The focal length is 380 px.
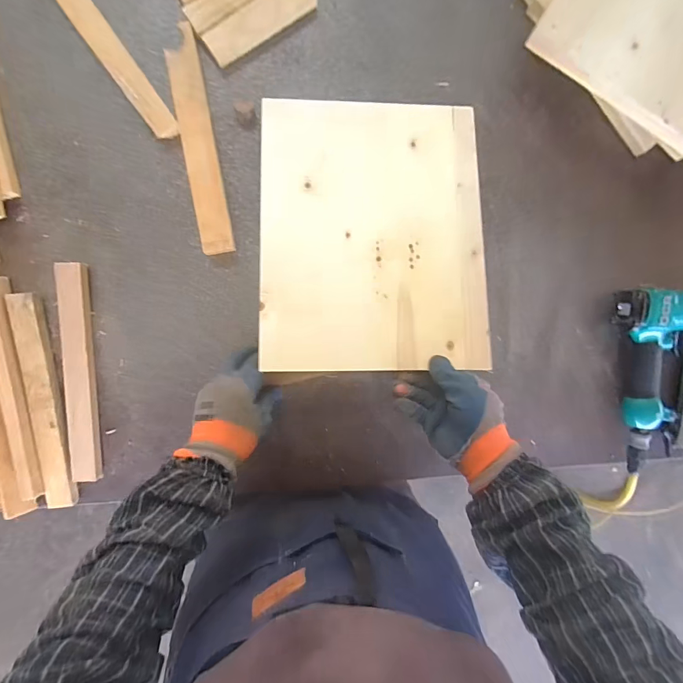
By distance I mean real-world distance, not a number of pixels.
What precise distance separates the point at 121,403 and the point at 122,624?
0.28 metres

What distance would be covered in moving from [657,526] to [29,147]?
2015 millimetres

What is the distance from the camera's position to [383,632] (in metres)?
0.29

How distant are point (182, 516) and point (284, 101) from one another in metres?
0.51

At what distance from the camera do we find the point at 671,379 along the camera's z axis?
1.798 feet

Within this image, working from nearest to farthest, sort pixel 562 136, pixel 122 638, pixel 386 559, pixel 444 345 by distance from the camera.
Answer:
pixel 122 638 < pixel 386 559 < pixel 444 345 < pixel 562 136

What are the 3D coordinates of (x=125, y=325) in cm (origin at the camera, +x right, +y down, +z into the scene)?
(-29.0, -2.1, 51.3)

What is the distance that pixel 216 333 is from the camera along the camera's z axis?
0.53m

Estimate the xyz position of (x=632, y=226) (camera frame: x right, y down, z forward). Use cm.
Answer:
(42.6, -16.8, 55.8)

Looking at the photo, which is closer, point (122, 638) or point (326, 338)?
point (122, 638)

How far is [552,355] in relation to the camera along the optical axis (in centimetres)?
55.4

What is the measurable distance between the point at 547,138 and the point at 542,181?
0.190 feet

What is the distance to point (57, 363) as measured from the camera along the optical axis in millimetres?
507

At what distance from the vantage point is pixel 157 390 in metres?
0.53

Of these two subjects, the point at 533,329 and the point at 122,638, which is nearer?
the point at 122,638

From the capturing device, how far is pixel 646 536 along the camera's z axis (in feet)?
4.55

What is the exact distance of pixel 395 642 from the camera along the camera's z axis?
285 millimetres

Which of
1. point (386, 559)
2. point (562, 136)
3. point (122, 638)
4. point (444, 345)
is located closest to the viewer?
point (122, 638)

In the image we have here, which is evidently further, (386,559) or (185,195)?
(185,195)

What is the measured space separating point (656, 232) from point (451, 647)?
61.5 centimetres

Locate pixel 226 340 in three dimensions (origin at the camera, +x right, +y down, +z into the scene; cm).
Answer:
(-16.0, -0.2, 52.9)

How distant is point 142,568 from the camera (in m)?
0.34

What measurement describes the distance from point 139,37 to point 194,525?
1.981 ft
